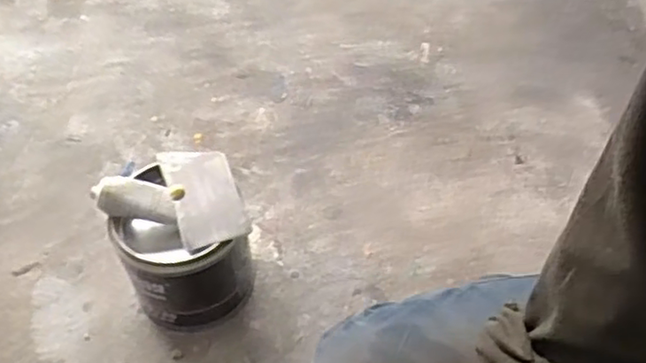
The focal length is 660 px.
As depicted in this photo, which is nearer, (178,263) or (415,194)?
(178,263)

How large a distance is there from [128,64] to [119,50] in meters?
0.035

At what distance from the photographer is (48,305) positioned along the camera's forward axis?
0.853 metres

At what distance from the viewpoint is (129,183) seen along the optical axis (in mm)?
745

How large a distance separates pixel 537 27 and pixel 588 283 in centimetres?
88.4

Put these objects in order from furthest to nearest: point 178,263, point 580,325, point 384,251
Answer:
point 384,251 > point 178,263 > point 580,325

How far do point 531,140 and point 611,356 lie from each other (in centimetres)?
67.2

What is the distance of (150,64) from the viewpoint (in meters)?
1.104

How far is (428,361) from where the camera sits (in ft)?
1.602

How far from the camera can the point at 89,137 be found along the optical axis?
1013 mm

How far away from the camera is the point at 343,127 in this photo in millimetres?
1036

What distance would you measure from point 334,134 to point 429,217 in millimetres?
204

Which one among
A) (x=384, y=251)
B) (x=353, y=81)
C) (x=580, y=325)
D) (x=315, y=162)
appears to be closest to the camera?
(x=580, y=325)

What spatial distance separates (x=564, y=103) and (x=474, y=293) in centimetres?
63.7

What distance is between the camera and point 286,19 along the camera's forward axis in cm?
117.7

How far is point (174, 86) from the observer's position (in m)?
1.085

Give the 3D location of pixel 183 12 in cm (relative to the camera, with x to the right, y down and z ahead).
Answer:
(-25.1, -30.3, 119.2)

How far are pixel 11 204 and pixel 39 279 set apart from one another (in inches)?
5.43

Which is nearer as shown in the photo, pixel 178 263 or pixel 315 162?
pixel 178 263

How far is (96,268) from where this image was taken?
883mm

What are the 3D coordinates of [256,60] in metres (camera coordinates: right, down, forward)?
(-0.113, -0.205, 1.123)

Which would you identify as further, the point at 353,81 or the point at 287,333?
the point at 353,81

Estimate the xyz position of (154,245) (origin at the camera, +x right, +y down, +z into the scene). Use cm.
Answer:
(-19.4, 7.4, 76.3)
